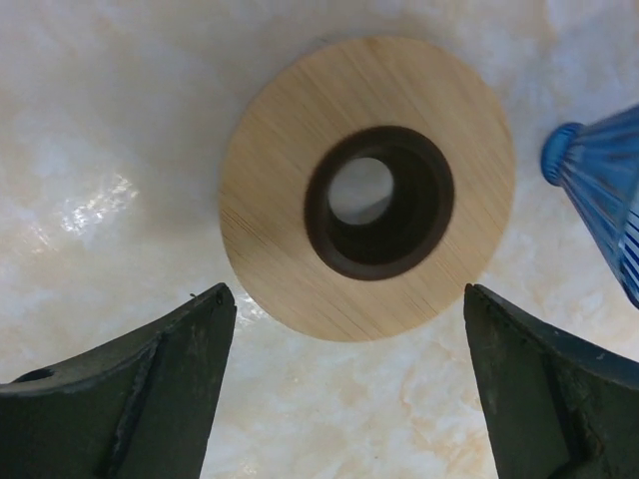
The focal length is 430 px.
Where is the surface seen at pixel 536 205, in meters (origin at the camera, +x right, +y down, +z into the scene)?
(0.111, -0.018, 0.213)

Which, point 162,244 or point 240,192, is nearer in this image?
point 240,192

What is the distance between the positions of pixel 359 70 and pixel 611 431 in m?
0.123

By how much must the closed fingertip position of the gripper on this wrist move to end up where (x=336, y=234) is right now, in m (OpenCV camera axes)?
(-0.003, -0.022, 0.026)

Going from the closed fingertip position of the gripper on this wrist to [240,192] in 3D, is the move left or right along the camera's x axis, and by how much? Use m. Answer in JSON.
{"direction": "left", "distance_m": 0.037}

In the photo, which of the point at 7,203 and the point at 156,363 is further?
the point at 7,203

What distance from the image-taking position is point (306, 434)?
9.04 inches

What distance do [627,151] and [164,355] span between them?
0.148 metres

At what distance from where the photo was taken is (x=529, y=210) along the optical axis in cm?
21.3

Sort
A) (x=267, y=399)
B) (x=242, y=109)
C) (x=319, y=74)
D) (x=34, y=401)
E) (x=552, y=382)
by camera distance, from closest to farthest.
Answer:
(x=34, y=401), (x=552, y=382), (x=319, y=74), (x=242, y=109), (x=267, y=399)

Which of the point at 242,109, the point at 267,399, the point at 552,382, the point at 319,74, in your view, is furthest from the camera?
the point at 267,399

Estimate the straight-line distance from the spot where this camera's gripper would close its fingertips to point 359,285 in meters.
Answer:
0.025

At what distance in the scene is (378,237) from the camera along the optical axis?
7.26 inches

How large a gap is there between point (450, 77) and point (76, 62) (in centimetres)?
12.8

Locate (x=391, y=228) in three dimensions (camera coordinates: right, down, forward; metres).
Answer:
(0.032, -0.005, 0.185)

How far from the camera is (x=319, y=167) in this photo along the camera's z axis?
0.501 ft

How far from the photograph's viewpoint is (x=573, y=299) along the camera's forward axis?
244 millimetres

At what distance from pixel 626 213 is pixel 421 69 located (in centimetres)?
8.2

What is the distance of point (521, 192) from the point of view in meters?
0.208

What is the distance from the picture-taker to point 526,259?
22.5 centimetres

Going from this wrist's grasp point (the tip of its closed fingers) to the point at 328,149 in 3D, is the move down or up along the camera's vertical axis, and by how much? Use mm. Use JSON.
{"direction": "up", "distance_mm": 51}

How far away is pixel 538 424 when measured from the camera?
0.088 metres

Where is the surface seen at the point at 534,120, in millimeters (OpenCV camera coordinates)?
(101, -56, 195)

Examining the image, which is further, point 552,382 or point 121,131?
point 121,131

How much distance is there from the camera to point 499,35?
17.8 centimetres

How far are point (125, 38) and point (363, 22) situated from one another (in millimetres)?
85

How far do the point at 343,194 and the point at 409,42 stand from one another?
65 millimetres
